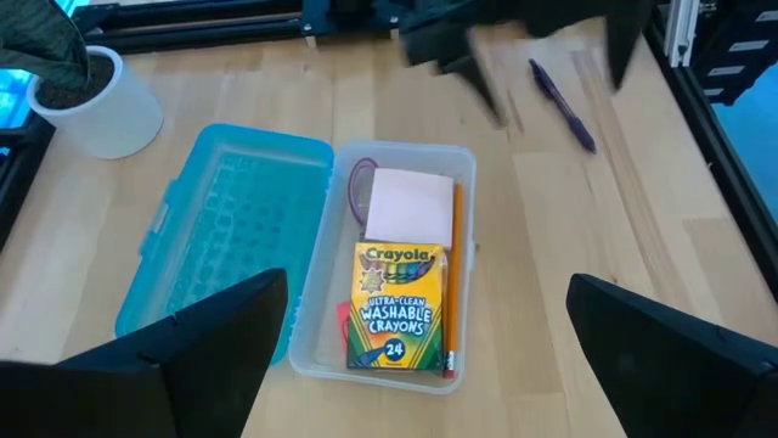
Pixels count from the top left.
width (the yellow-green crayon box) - 3in
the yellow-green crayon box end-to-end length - 4in
